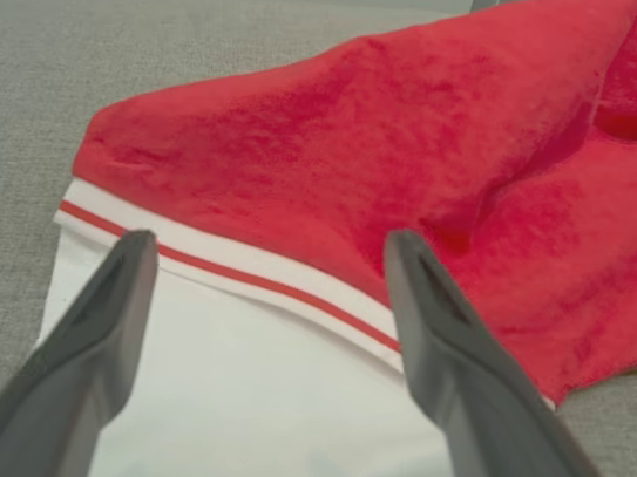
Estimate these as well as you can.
Q1. Which object has the greater depth, the white sleeve located at (253, 447) or the surface at (473, 460)?
a) the white sleeve located at (253, 447) b) the surface at (473, 460)
A1. a) the white sleeve located at (253, 447)

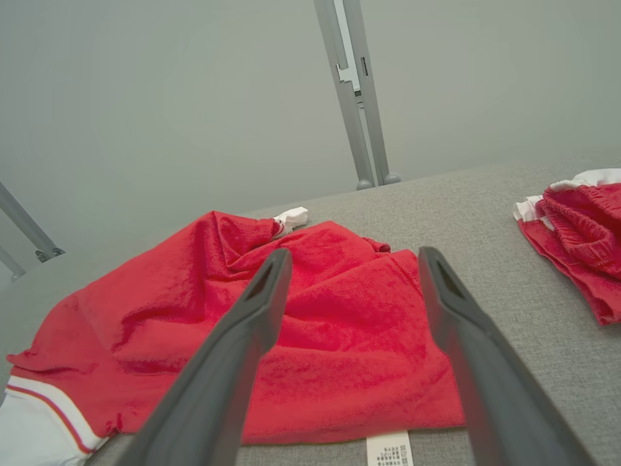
Q2. Which object has the greater depth, the surface at (554, 61) or the red cloth located at (330, 336)?
a) the red cloth located at (330, 336) b) the surface at (554, 61)
A2. b) the surface at (554, 61)

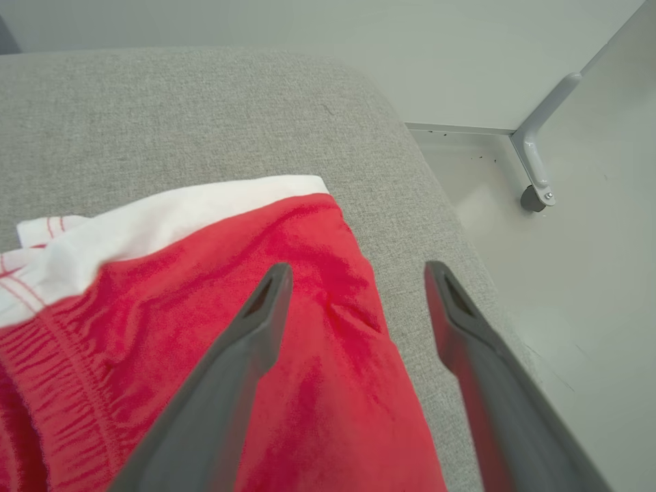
Q3. Which object has the greater depth, the white-banded garment located at (331, 328) or the surface at (108, 453)?
a) the surface at (108, 453) b) the white-banded garment located at (331, 328)
A3. b) the white-banded garment located at (331, 328)

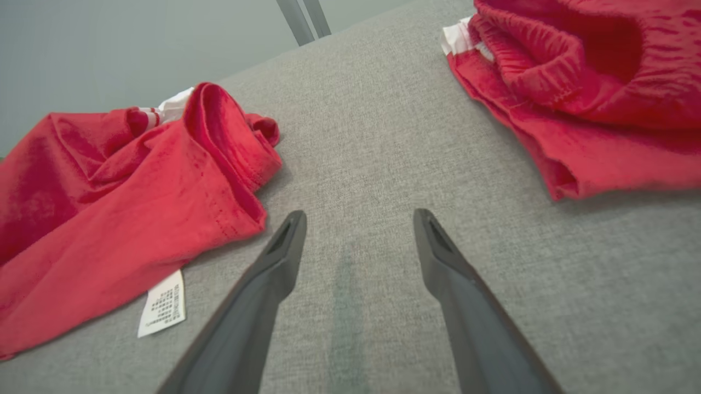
Q4. Which object has the greater depth, the surface at (578, 132) or the garment located at (109, 208)?
a) the surface at (578, 132) b) the garment located at (109, 208)
A4. b) the garment located at (109, 208)

